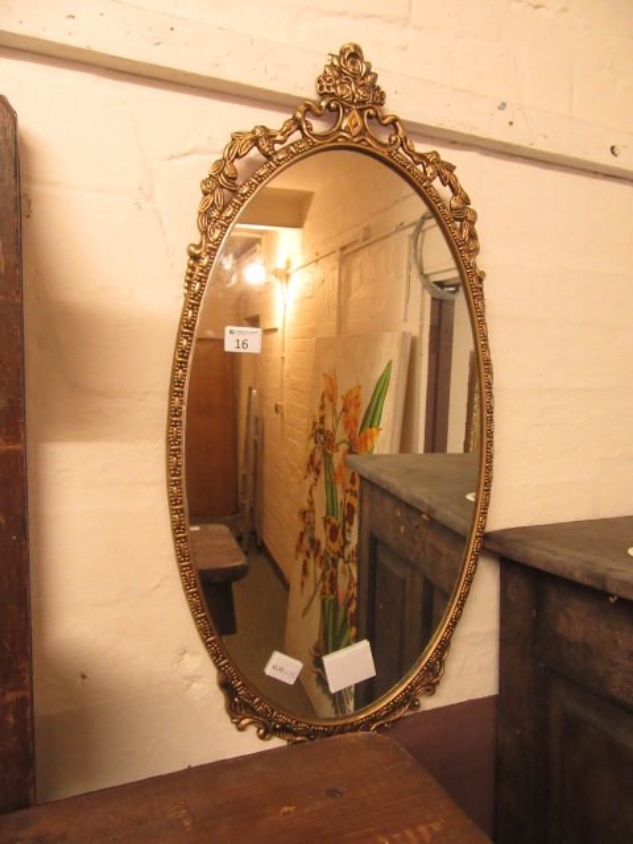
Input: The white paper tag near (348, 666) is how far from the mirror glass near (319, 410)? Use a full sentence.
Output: The real-world distance between the mirror glass near (319, 410) and the white paper tag near (348, 666) is approximately 0.276 m.
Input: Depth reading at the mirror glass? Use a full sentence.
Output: The distance from the camera to the mirror glass is 0.745 m.
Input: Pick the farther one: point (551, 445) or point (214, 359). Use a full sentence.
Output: Seen from the camera, of point (551, 445) and point (214, 359) the further one is point (551, 445).
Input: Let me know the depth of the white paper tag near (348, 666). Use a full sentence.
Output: The image puts the white paper tag near (348, 666) at a depth of 0.763 m.
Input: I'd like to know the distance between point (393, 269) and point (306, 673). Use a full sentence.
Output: The segment joining point (393, 269) and point (306, 673) has a length of 0.433 m.
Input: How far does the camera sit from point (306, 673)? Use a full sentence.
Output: From where the picture was taken, point (306, 673) is about 0.737 m away.
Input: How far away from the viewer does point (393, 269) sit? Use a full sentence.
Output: The camera sees point (393, 269) at a depth of 0.762 m.
